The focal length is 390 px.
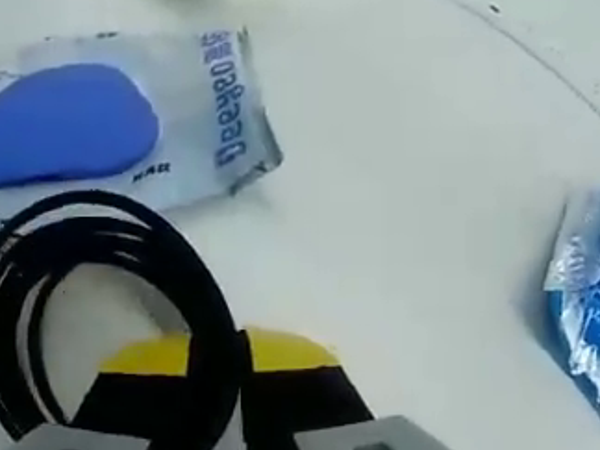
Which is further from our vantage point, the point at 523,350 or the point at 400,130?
the point at 400,130

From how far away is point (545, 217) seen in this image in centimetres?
18.9

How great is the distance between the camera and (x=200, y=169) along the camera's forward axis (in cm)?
16.3

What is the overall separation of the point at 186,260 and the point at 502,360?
0.464 feet

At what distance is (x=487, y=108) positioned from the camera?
220 millimetres

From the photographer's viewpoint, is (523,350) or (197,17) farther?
(197,17)

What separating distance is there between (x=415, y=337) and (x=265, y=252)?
0.072 meters

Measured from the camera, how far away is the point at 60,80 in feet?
0.558

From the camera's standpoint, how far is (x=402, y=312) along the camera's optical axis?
6.18 inches

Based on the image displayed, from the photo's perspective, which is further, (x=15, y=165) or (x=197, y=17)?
(x=197, y=17)

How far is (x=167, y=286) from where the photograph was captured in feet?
0.444

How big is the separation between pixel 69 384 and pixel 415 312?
0.140 meters

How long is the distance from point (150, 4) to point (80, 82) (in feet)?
0.327

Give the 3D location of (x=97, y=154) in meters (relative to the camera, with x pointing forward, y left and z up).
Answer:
(0.157, 0.090, 0.030)

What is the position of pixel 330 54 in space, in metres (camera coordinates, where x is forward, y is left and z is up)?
(0.221, -0.021, 0.101)

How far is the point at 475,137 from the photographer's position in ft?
0.676

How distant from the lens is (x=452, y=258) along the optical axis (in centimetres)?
17.1

